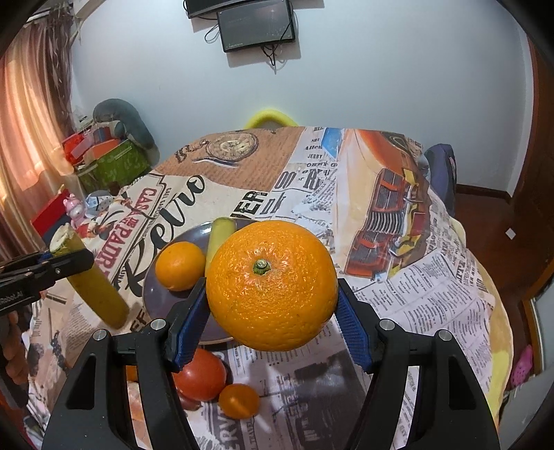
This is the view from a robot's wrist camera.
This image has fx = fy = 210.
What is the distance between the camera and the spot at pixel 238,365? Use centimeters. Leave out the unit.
17.2

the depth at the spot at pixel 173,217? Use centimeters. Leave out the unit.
35.4

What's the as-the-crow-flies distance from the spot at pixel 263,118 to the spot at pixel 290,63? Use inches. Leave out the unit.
14.5

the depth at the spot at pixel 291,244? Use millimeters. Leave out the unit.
98

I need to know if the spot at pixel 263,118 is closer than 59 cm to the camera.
No.

